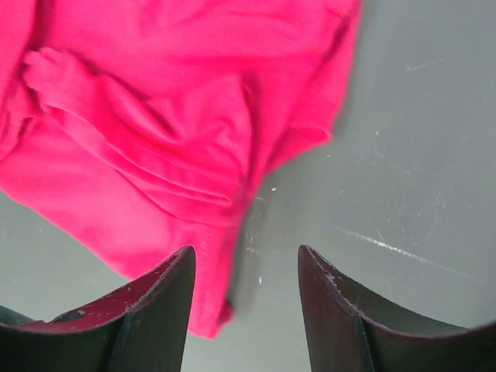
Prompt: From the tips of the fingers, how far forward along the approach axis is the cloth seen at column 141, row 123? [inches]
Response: 4.7 in more.

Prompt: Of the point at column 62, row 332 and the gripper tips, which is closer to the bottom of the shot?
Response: The point at column 62, row 332 is nearer the bottom of the shot than the gripper tips.

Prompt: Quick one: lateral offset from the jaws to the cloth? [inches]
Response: Around 3.0 in left.

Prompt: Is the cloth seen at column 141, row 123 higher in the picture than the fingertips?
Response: Yes.

